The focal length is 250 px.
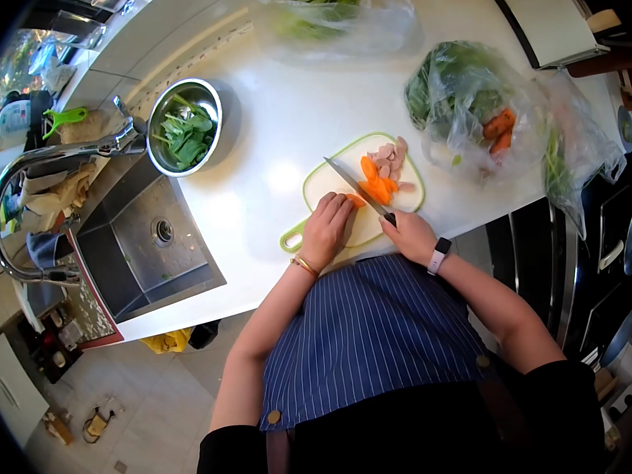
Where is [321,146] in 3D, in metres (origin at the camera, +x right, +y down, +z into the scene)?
(0.008, -0.161, 0.426)

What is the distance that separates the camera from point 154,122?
400mm

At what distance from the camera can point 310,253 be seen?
0.418m

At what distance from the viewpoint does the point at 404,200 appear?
0.441 m

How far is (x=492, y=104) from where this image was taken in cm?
31.6

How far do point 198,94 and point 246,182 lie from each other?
236mm

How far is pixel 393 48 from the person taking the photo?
33.9 cm

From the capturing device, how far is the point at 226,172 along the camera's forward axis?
1.535 feet

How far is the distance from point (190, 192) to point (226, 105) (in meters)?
0.201

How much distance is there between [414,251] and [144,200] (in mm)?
851

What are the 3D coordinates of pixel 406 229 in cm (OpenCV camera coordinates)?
(14.7, -1.2, 38.8)

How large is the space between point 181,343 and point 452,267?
3.119 ft

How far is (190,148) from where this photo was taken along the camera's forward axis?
39.6 centimetres

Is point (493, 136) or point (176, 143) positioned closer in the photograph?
point (493, 136)

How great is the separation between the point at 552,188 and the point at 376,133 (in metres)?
0.418

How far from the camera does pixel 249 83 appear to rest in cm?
39.7

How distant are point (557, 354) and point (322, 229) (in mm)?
387

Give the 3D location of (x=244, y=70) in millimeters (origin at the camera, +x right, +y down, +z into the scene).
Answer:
(-146, -317, 389)

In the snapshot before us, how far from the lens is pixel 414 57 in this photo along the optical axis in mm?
355
